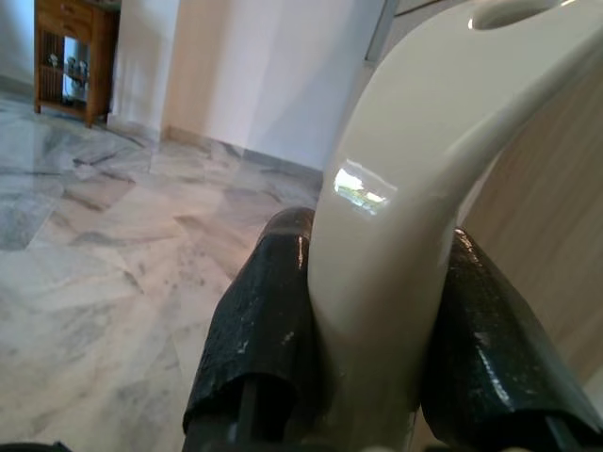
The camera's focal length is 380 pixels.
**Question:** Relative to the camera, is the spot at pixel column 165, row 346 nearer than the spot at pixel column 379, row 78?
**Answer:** No

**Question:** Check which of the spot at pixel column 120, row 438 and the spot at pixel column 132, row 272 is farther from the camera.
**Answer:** The spot at pixel column 132, row 272

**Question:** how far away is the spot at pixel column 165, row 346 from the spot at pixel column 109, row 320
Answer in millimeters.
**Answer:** Approx. 173 millimeters

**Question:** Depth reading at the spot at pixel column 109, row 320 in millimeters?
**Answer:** Approx. 1042 millimeters

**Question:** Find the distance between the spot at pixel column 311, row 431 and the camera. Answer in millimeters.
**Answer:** Approx. 64 millimeters

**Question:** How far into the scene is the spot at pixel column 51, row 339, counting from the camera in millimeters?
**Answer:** Approx. 935 millimeters

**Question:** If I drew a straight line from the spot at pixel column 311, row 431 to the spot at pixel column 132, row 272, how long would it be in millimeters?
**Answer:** Approx. 1312 millimeters

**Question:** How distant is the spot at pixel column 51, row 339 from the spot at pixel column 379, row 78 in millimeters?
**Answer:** Approx. 1117 millimeters

